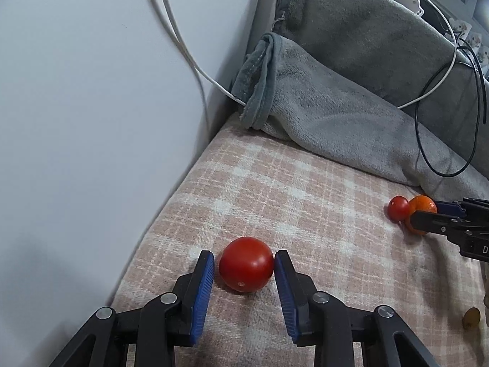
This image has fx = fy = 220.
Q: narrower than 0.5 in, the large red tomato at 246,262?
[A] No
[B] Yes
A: [A]
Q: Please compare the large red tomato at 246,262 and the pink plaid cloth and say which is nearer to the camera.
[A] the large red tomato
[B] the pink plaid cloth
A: [A]
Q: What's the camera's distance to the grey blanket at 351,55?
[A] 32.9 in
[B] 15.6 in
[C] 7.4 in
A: [C]
